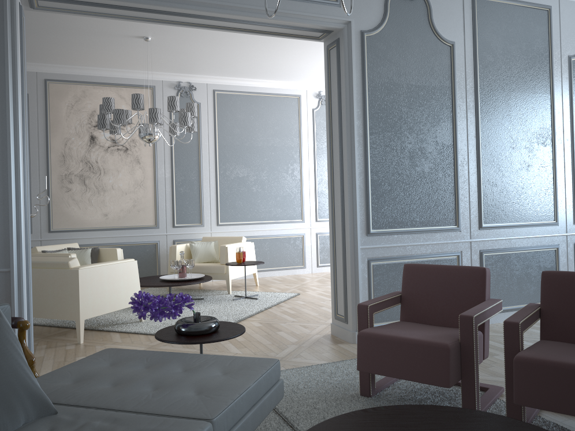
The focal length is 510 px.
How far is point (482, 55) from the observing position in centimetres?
398

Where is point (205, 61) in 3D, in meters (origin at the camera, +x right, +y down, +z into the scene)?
(-0.98, -1.85, 6.12)

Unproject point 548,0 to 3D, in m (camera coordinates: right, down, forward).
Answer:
(2.19, -1.80, 4.24)

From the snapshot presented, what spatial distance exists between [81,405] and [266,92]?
6062mm

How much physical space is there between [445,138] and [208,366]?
2.69 m

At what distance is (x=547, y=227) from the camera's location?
423 centimetres

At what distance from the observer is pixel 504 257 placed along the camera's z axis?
4.06 metres

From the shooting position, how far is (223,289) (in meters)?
6.17

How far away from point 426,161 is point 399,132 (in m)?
0.31

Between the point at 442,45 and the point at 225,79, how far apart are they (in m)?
3.73

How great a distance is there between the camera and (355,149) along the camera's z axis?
354cm

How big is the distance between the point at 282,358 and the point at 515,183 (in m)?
2.35

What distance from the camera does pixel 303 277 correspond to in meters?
7.04

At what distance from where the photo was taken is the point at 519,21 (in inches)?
162

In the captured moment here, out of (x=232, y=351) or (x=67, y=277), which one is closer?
(x=232, y=351)

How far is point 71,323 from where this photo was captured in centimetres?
444

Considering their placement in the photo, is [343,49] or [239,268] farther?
[239,268]

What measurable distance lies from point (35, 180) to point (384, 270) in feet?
14.7

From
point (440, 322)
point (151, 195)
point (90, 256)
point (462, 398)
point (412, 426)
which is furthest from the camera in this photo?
point (151, 195)

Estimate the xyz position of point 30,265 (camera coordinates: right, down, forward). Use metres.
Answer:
(-1.50, 0.29, 3.01)

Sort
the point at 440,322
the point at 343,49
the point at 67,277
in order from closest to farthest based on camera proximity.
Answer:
1. the point at 440,322
2. the point at 343,49
3. the point at 67,277

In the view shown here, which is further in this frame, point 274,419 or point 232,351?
point 232,351

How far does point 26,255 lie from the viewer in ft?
9.36
